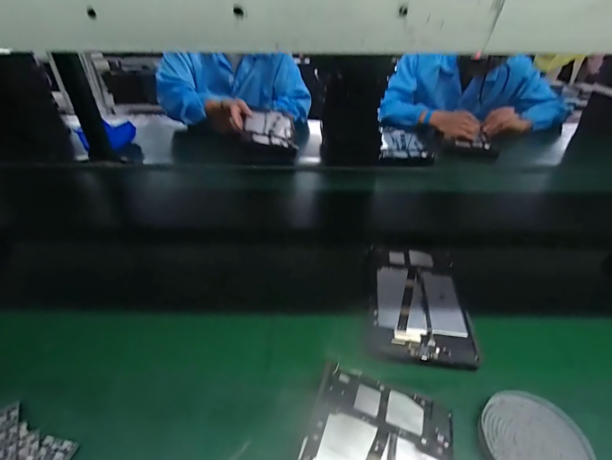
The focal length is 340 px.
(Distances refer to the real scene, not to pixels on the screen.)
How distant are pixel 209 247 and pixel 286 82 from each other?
0.625 meters

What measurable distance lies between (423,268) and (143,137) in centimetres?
94.8

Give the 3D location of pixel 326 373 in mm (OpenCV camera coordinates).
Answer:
(27, 183, 434)

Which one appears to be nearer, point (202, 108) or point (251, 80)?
point (202, 108)

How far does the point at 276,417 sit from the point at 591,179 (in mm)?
1301

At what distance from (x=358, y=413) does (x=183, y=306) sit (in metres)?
0.696

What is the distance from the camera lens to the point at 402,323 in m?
0.516

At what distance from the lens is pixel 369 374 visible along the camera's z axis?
1.436ft

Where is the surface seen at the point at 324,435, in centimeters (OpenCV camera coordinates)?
(2.0, 22.1, 36.5)

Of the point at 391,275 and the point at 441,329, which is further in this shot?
the point at 391,275

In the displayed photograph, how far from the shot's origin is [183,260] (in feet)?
3.134

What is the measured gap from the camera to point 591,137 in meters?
1.151

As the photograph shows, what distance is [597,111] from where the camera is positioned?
1.130 metres

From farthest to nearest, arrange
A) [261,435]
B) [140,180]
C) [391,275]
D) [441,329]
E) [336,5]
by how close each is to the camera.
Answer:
1. [140,180]
2. [391,275]
3. [441,329]
4. [261,435]
5. [336,5]

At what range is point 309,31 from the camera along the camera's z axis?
21.7 centimetres

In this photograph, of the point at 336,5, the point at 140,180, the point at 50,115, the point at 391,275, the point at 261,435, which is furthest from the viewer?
the point at 50,115

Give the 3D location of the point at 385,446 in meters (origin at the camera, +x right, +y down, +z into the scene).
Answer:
(0.085, 0.231, 0.363)

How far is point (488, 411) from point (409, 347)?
0.116m

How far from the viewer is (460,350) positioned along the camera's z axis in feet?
1.572

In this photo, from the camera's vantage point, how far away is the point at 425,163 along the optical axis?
0.966 meters

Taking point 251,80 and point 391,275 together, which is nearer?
point 391,275

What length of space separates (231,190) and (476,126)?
0.749m

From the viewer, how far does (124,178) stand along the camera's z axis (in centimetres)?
94.2
